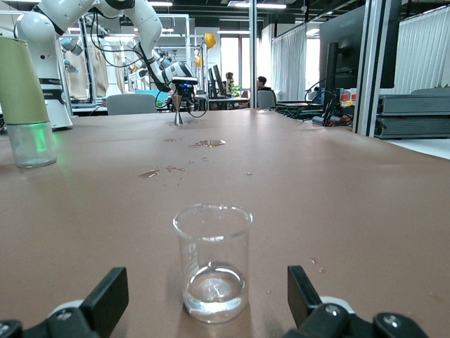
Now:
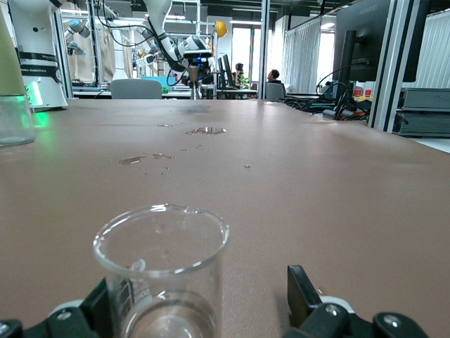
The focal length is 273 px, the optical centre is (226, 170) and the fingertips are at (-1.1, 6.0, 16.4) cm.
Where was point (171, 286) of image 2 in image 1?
[214, 256]
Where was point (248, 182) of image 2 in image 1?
[252, 187]
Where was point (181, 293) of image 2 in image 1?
[219, 264]
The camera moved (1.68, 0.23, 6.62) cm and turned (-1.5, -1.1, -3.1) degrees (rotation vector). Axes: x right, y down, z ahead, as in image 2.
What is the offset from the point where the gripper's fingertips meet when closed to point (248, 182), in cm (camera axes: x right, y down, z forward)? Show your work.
Match in image 1: (252, 187)
Lens distortion: small
Corrected for the turn = (252, 187) rotated by (1.5, 1.1, 3.1) degrees = (256, 181)
Shift in x = 256 − 248 = 8 px, too small to triangulate
Depth ≈ 32.7 cm
Right of the camera = (x − centre x) × depth ÷ focal length = (248 − 226) × 32.7 ÷ 273 = 2.6 cm
Down from the camera = (y − centre y) × depth ÷ focal length = (182 − 170) × 32.7 ÷ 273 = 1.4 cm
From the fingertips = (right, down, depth) − fingertips = (2.6, 1.4, 32.7) − (-1.1, 6.0, 16.4) = (3.7, -4.6, 16.3) cm
Would the fingertips close on that exact spot? no
